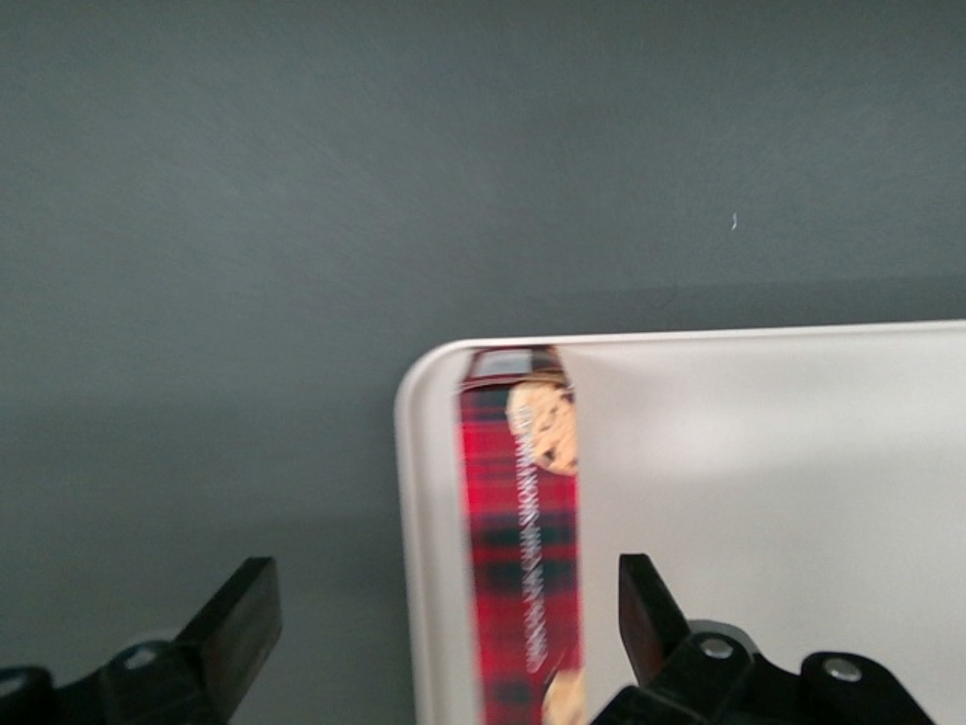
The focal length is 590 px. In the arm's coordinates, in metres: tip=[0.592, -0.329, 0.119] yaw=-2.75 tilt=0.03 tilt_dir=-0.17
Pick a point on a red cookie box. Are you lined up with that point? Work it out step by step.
Red cookie box: pixel (521, 561)
Going straight down, the gripper lands at: (452, 516)
Error right in the image ~ 0.023 m
Error up in the image ~ -0.016 m
Image right, in the arm's axes = (cos(yaw), sin(yaw)) = (cos(-2.75), sin(-2.75)) = (-0.924, -0.382)
Image up, in the arm's axes = (-sin(yaw), cos(yaw)) = (0.382, -0.924)
Move = error right * image right + error up * image up = 0.023 * (-0.924, -0.382) + (-0.016) * (0.382, -0.924) = (-0.027, 0.006) m
Target = tip + move = (0.592, -0.329) + (-0.027, 0.006) = (0.565, -0.323) m
Distance to move = sqrt((-0.027)**2 + 0.006**2) = 0.028 m
Lined up (within 0.02 m)? 0.028 >= 0.02, so no
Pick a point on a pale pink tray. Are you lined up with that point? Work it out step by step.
Pale pink tray: pixel (755, 455)
Going straight down, the gripper lands at: (452, 516)
Error right in the image ~ 0.131 m
Error up in the image ~ -0.003 m
Image right, in the arm's axes = (cos(yaw), sin(yaw)) = (cos(-2.75), sin(-2.75)) = (-0.924, -0.382)
Image up, in the arm's axes = (-sin(yaw), cos(yaw)) = (0.382, -0.924)
Move = error right * image right + error up * image up = 0.131 * (-0.924, -0.382) + (-0.003) * (0.382, -0.924) = (-0.122, -0.047) m
Target = tip + move = (0.592, -0.329) + (-0.122, -0.047) = (0.470, -0.376) m
Distance to move = sqrt((-0.122)**2 + (-0.047)**2) = 0.131 m
Lined up (within 0.02 m)? 0.131 >= 0.02, so no
